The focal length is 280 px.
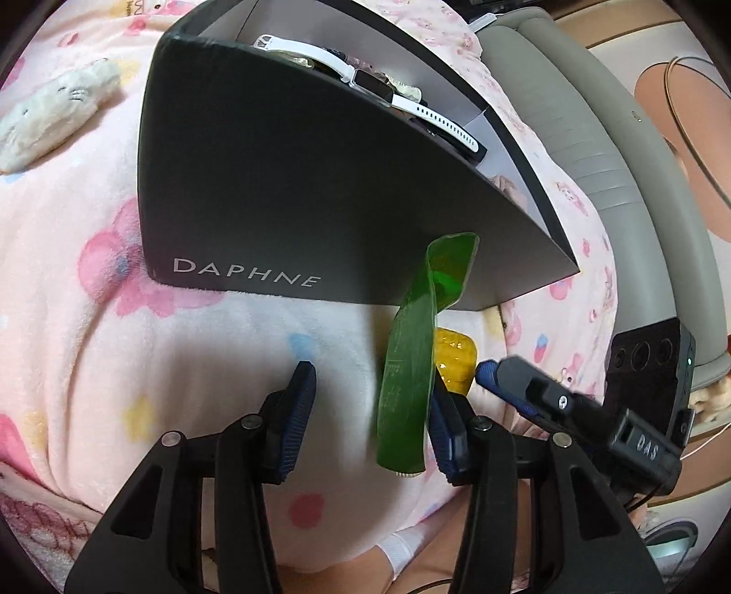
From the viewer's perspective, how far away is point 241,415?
4.33 inches

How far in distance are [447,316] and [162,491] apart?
221 mm

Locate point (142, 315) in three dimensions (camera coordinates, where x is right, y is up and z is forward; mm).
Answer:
(-95, -7, 94)

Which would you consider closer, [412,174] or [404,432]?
[412,174]

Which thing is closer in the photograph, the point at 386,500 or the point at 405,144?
the point at 405,144

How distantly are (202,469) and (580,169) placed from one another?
3.128 feet

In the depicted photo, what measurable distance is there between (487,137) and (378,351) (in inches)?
11.60

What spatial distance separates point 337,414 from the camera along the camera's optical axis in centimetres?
13.9

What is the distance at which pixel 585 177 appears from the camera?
56.5 centimetres

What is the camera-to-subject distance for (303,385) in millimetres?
104

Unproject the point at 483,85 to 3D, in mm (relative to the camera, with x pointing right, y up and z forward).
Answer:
(289, 509, 486)

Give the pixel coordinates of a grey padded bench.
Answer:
(608, 151)

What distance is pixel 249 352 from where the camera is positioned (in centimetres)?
12.1

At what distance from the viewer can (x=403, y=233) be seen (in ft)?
0.353

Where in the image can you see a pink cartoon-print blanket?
(92, 347)

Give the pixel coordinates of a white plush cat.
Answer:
(50, 119)

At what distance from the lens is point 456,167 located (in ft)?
0.245

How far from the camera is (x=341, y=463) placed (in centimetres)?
13.1

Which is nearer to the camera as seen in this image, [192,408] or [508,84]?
[192,408]

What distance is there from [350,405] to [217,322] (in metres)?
0.081
